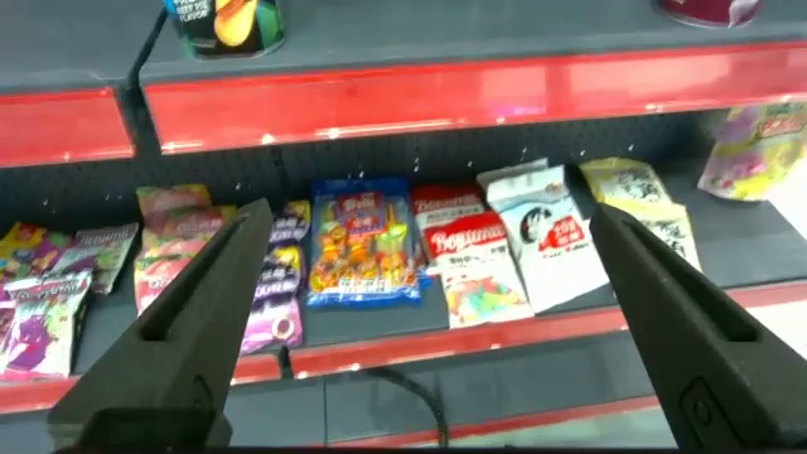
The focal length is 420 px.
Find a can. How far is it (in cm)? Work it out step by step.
Position in the image: (228, 27)
Opposite edges: (178, 29), (283, 29)
Size in pixels = 283 - 178 = 105 px
True size ≈ 5.9 cm
Distance = focal length × true size / size in pixels = 420 × 5.9 / 105 = 23.6 cm
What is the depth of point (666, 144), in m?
0.786
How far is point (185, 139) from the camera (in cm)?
25.3
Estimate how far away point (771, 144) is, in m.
0.695
